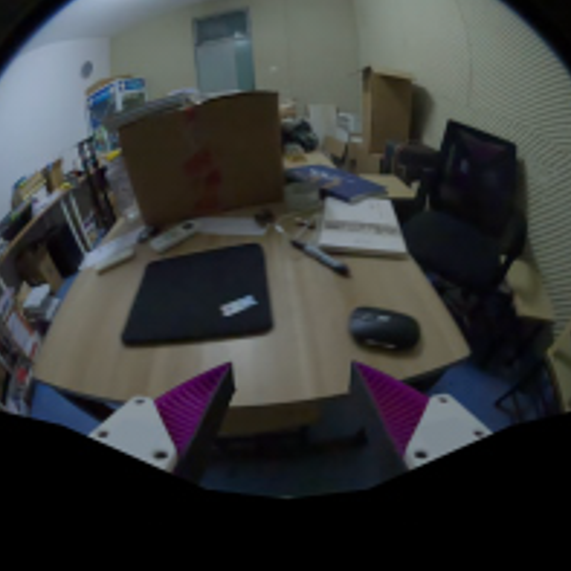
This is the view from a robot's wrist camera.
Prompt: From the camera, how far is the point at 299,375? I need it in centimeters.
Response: ~30 cm

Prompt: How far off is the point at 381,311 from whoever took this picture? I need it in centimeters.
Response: ~33 cm

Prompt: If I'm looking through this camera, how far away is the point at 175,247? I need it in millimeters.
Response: ~545 mm

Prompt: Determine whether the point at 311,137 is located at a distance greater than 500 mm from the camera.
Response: yes

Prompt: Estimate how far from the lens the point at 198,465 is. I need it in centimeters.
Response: ~8 cm

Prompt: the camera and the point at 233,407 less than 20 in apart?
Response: yes

